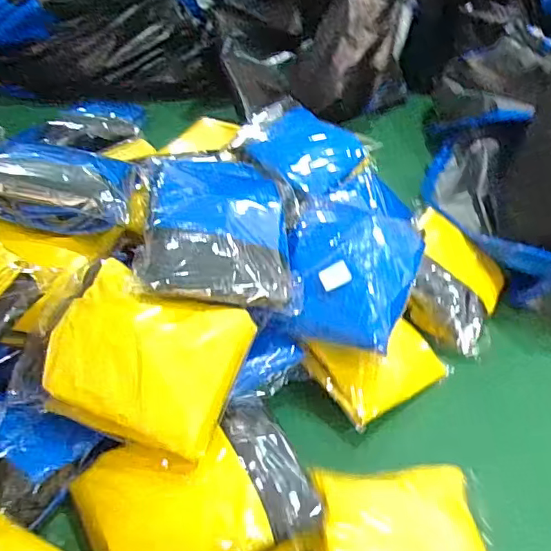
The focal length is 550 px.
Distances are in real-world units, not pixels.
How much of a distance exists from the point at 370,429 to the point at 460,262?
0.359m

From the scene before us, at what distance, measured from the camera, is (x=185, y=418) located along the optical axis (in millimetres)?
641

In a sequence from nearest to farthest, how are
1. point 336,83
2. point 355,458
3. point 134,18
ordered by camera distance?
point 355,458
point 336,83
point 134,18

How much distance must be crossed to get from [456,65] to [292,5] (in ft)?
1.460

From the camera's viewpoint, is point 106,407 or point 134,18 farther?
point 134,18

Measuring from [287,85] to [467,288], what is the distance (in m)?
0.815

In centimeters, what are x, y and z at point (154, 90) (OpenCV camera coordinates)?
(-37.1, -56.5, 167.8)

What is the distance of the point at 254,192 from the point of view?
83.8cm

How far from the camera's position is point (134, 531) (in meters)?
0.590

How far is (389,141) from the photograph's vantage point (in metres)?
1.466

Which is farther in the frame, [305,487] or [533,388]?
[533,388]

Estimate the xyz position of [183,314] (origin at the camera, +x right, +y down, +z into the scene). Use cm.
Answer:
(-11.5, 4.9, 68.5)

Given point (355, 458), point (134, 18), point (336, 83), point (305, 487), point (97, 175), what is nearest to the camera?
point (305, 487)

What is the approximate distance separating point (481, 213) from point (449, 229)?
0.626ft

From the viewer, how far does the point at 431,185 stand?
1.285 m

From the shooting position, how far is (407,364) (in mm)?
802

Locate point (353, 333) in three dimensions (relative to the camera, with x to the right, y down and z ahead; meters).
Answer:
(0.104, 0.078, 0.732)

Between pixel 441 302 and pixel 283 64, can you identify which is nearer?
pixel 441 302

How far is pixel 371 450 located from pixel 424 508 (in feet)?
0.424

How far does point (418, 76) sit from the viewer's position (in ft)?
5.414

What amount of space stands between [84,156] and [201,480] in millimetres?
566

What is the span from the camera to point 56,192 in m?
0.769

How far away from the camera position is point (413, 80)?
1656 mm
